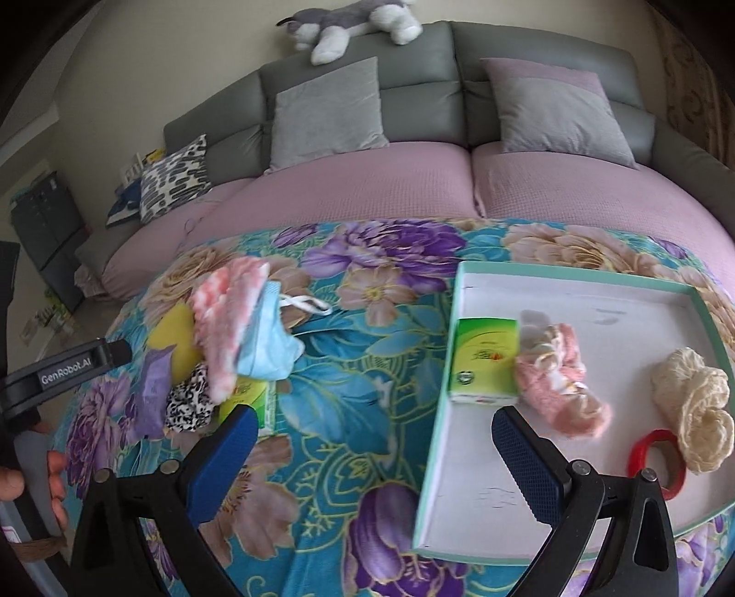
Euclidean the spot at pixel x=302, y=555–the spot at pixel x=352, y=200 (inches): 19.7
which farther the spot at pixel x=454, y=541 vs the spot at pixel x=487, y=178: spot at pixel x=487, y=178
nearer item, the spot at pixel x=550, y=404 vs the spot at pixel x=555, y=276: spot at pixel x=550, y=404
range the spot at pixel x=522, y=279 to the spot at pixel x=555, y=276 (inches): 1.3
